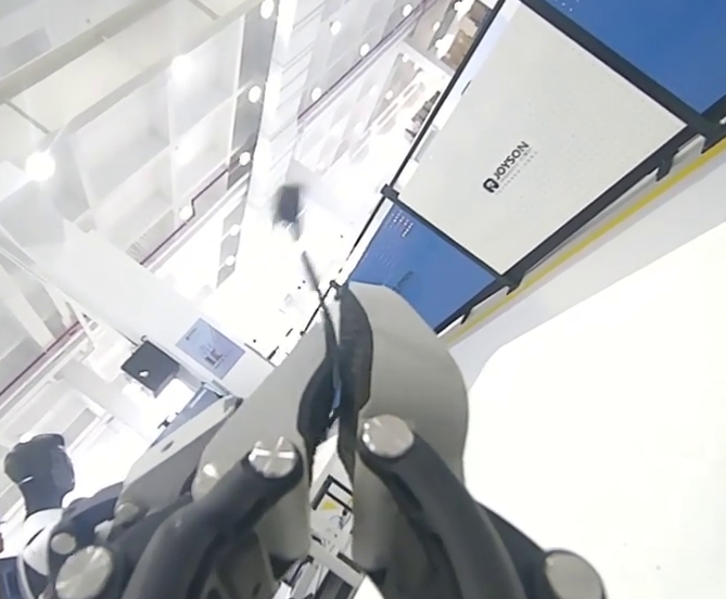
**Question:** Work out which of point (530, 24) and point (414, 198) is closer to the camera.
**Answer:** point (530, 24)

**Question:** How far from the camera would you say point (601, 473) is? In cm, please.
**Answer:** 34

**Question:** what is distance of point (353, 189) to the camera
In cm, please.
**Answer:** 904

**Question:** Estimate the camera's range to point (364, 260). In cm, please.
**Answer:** 385

